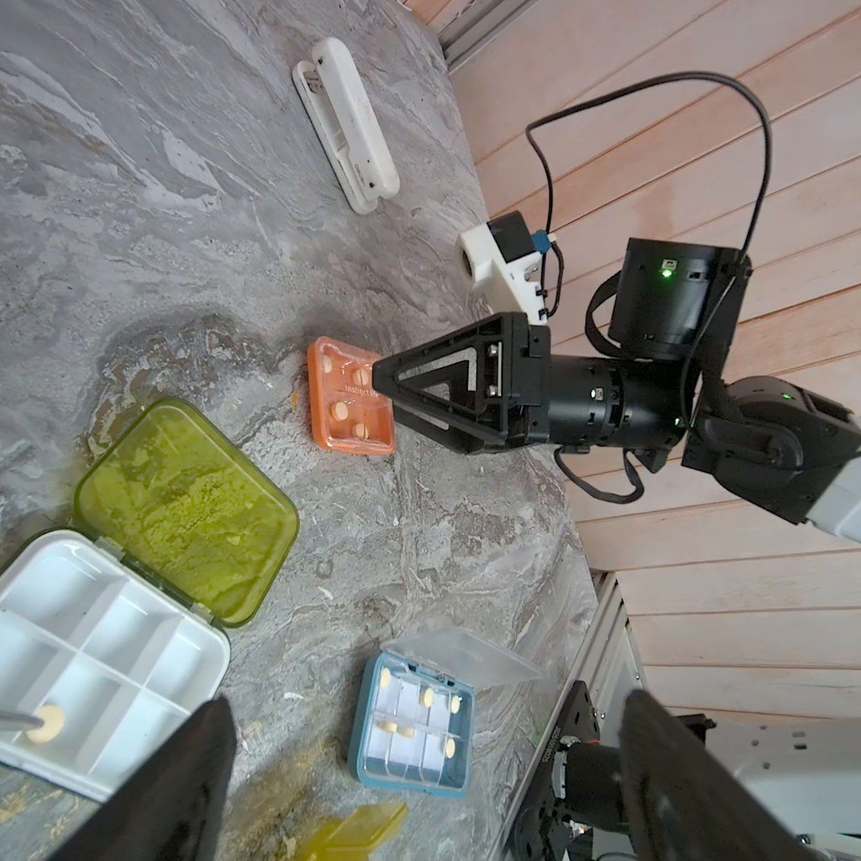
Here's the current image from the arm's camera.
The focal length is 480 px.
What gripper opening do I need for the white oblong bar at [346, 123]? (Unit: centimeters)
Looks like 4.5 cm.
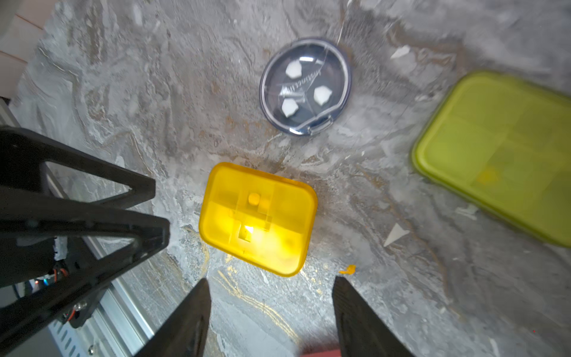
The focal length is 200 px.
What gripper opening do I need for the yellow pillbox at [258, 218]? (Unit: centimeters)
Looks like 9.4 cm.
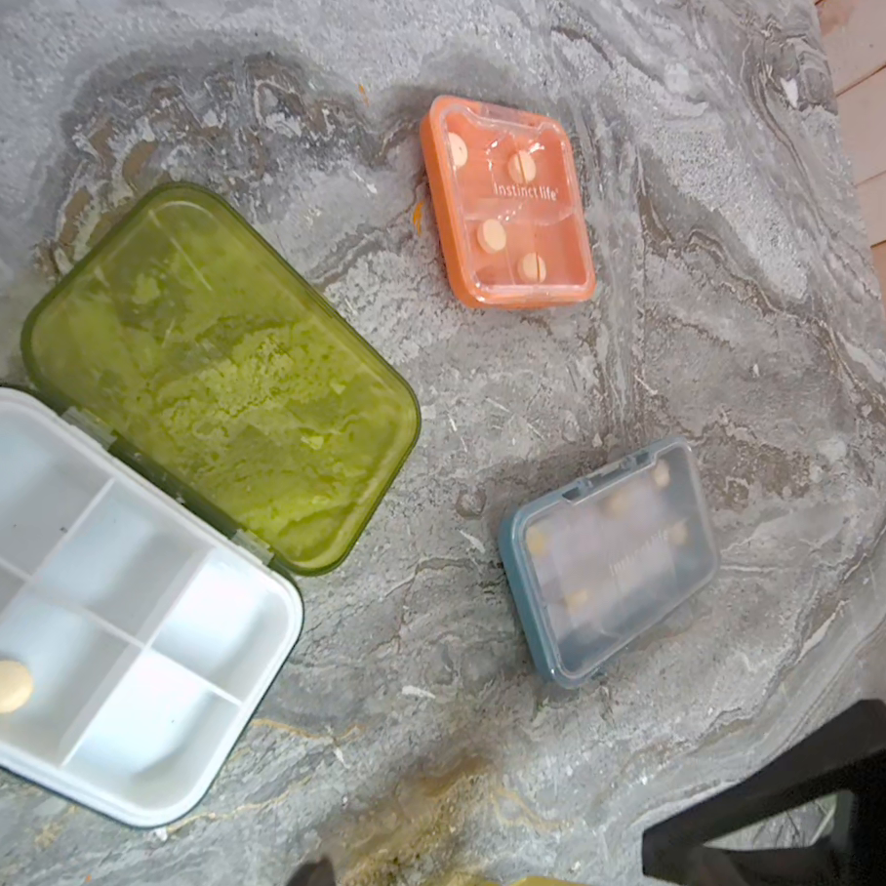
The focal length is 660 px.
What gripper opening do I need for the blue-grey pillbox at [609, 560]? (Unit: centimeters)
Looks like 6.3 cm.
